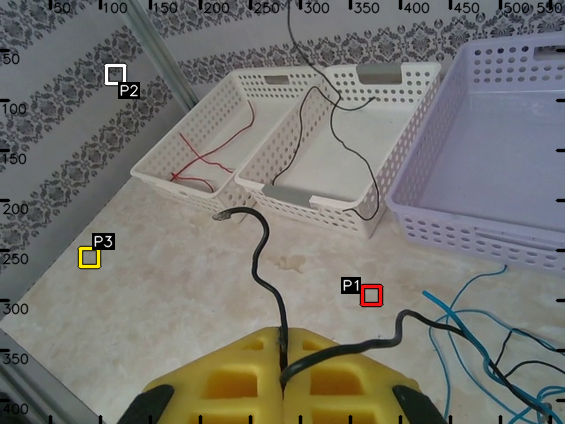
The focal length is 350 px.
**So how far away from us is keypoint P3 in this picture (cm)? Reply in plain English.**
From the viewpoint of this photo, keypoint P3 is 66.8 centimetres away.

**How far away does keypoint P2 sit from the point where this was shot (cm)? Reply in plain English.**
The range from the camera to keypoint P2 is 81.7 centimetres.

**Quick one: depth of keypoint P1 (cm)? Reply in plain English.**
Measured from the camera, keypoint P1 is 40.7 centimetres away.

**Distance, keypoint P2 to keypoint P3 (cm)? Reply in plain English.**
The vector from keypoint P2 to keypoint P3 has a length of 44.2 centimetres.

